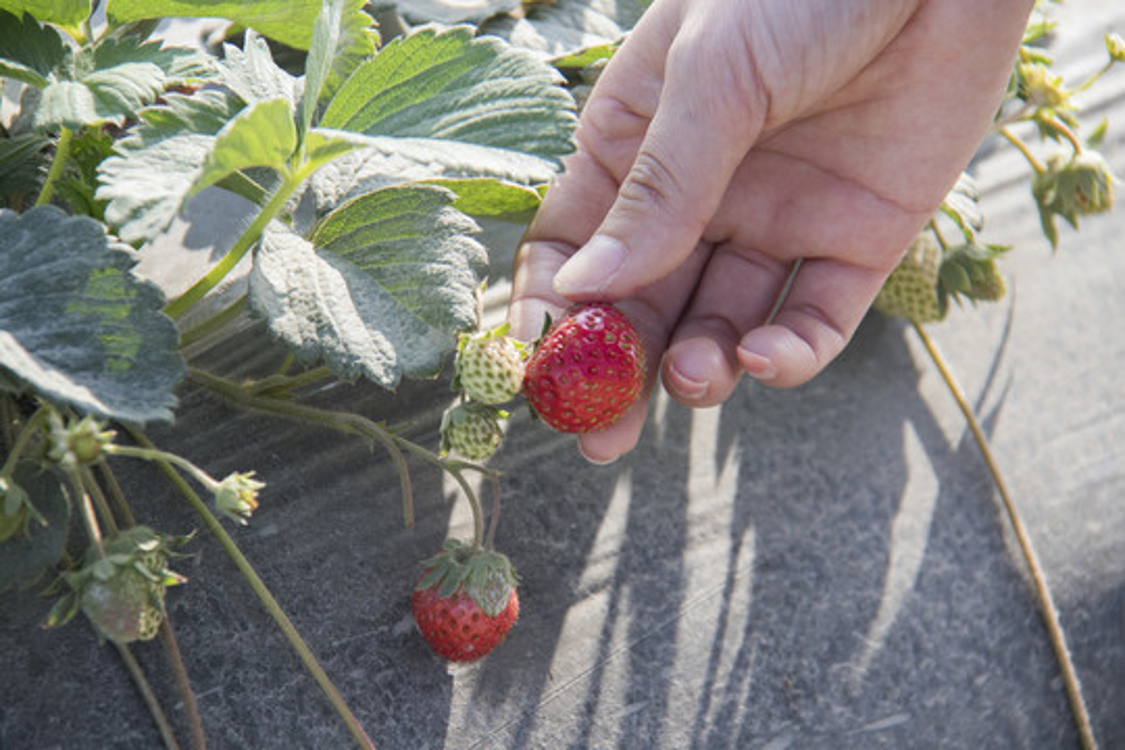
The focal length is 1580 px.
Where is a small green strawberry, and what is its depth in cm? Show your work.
Position in the image: (121, 586)
Edge pixels: (48, 623), (182, 538)
Apparent size = sqrt((182 - 48)^2 + (623 - 538)^2) = 159 px
True size ≈ 3.3 cm
Depth = focal length * true size / apparent size = 1580 * 3.3 / 159 = 32.8 cm
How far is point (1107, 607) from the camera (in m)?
0.481
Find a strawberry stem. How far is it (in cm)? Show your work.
Position in the image: (353, 430)
Edge pixels: (190, 369), (482, 511)
Apparent size = sqrt((482 - 190)^2 + (511 - 369)^2) = 325 px
True size ≈ 8.2 cm
Depth = focal length * true size / apparent size = 1580 * 8.2 / 325 = 39.9 cm
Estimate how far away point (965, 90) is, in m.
0.440
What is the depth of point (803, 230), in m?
0.454
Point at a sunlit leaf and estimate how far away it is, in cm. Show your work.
Position in the image: (373, 284)
Edge pixels: (255, 309), (484, 257)
Apparent size = sqrt((484 - 255)^2 + (309 - 257)^2) = 235 px
True size ≈ 5.3 cm
Depth = focal length * true size / apparent size = 1580 * 5.3 / 235 = 35.6 cm
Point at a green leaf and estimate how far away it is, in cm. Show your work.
Position in the image: (457, 94)
Edge pixels: (344, 84), (571, 107)
Apparent size = sqrt((571 - 344)^2 + (107 - 84)^2) = 228 px
True size ≈ 5.1 cm
Depth = focal length * true size / apparent size = 1580 * 5.1 / 228 = 35.3 cm
